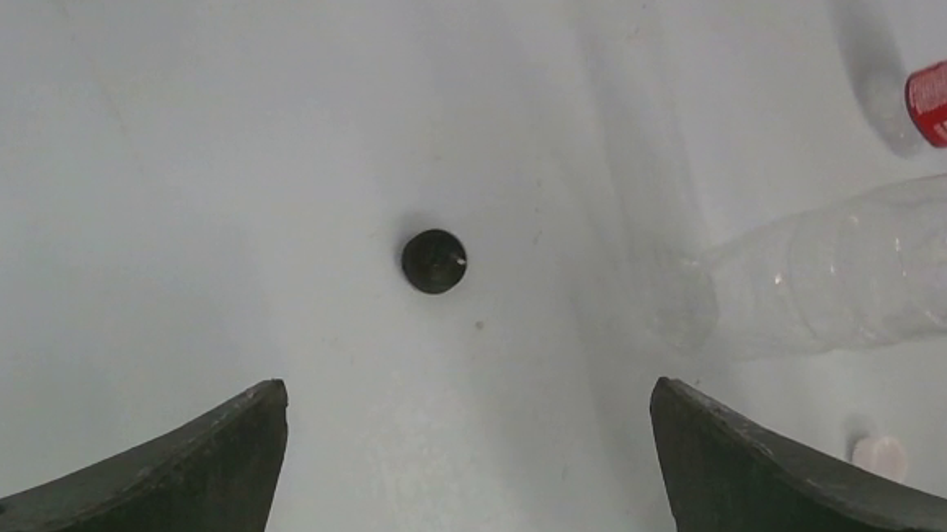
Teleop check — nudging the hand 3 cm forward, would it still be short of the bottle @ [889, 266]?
Yes
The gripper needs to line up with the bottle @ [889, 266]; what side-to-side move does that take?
15.0 cm right
